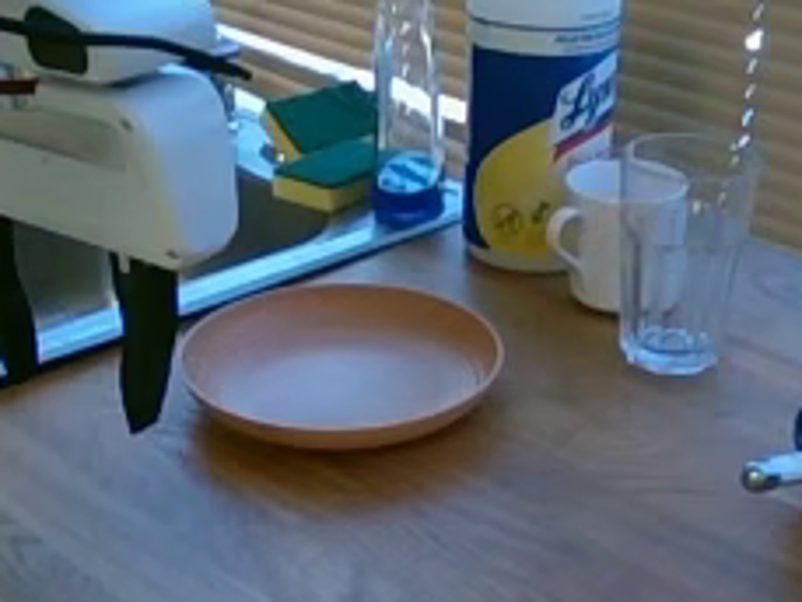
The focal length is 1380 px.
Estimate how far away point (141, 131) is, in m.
0.529
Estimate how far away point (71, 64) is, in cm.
52.3
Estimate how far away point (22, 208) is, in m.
0.603
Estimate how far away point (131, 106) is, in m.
0.526
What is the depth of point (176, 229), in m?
0.549
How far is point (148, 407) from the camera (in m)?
0.639
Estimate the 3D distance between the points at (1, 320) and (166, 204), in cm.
16.3
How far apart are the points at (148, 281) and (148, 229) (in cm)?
4.0
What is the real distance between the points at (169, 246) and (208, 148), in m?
0.042
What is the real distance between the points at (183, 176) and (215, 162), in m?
0.018
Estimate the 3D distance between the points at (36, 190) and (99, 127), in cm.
5.5
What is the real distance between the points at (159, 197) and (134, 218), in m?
0.024
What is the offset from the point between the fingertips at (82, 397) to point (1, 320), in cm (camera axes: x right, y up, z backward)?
-3.8, 3.7, 0.4
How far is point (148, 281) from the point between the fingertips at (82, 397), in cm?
10.0
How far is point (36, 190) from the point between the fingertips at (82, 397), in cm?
11.5
